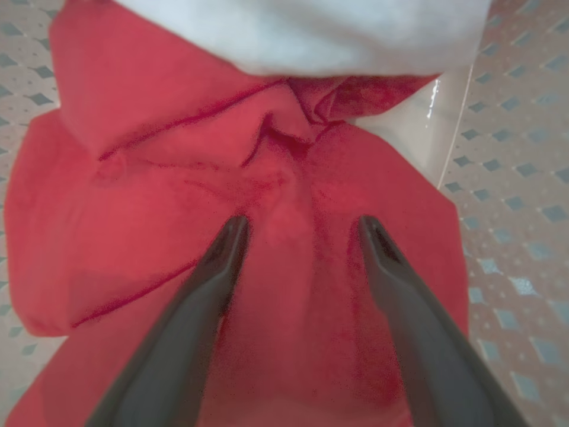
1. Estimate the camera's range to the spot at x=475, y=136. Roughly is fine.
11 cm
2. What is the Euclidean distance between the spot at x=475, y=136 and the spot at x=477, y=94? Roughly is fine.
2 cm
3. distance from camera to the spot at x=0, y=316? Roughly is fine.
15 cm
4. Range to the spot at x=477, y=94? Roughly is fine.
11 cm
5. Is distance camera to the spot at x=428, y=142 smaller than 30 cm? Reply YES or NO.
YES
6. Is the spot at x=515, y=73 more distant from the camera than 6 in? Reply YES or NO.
NO
